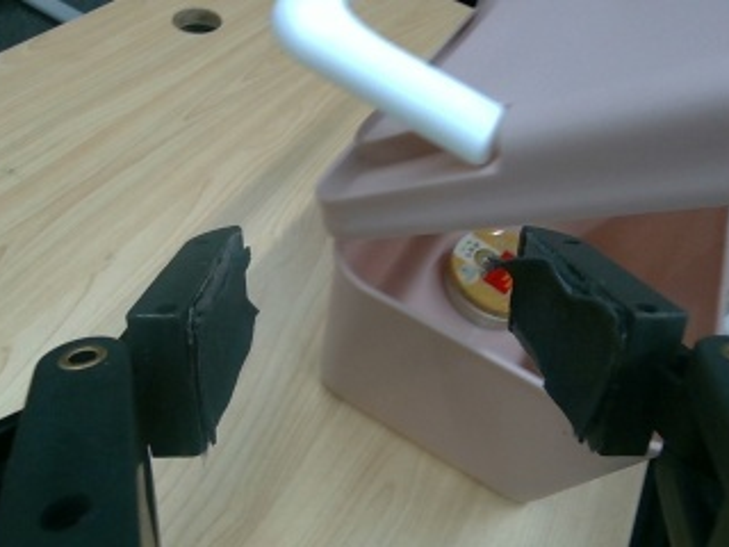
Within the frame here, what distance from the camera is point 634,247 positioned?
32.2 centimetres

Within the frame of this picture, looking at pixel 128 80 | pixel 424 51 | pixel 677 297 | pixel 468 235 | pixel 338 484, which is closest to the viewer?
pixel 677 297

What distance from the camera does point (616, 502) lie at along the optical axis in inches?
11.38

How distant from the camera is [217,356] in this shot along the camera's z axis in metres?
0.084

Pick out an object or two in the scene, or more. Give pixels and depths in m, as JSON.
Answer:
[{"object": "lid", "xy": [661, 103], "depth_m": 0.113}, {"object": "disc", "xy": [481, 267], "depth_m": 0.336}]

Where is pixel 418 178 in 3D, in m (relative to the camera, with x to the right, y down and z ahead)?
(0.017, -0.030, 0.161)

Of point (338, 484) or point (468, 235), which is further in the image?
point (468, 235)

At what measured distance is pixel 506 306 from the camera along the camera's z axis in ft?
1.055

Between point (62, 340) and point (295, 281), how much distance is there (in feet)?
0.479

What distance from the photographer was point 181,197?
0.363m

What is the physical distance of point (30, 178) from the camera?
0.350 metres

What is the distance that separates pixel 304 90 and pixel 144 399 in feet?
1.402

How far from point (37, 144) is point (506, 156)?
379 mm

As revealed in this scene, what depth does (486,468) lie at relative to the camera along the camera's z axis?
259 mm

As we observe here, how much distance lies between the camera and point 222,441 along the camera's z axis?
0.888ft

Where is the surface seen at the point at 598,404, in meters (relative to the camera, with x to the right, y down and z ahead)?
(0.037, 0.021, 0.080)

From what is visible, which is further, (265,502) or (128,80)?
(128,80)
